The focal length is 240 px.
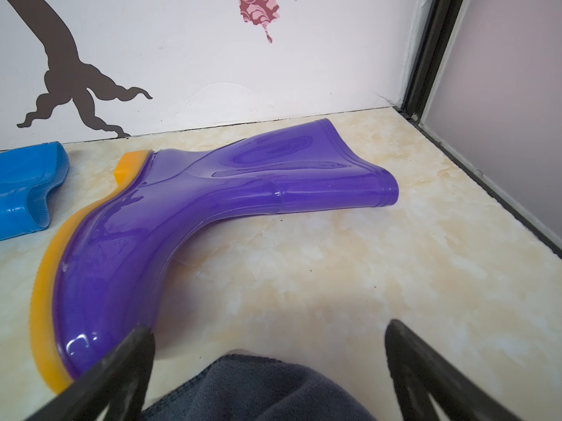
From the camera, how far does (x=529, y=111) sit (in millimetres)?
292

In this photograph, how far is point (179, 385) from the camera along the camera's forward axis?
6.26 inches

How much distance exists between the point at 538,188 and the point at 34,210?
58.2cm

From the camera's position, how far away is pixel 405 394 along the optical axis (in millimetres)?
86

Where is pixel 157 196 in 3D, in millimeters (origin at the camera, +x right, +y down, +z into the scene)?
(-104, -11, 194)

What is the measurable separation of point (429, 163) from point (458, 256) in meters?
0.144

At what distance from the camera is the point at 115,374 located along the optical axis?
2.66 inches

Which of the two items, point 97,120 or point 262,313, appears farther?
point 97,120

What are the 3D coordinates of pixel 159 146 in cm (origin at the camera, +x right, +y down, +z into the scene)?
(-21.2, -10.5, 39.5)

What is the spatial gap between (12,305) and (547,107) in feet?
1.876

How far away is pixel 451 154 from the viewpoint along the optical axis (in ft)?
1.342

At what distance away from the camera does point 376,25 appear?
1.379ft

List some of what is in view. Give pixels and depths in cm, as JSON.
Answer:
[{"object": "dark grey cloth", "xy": [254, 391], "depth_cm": 14.5}]

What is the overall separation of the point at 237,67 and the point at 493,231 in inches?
17.26

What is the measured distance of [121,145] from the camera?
406 mm

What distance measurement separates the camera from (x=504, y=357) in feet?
0.548

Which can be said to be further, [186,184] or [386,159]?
[386,159]

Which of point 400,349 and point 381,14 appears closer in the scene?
point 400,349
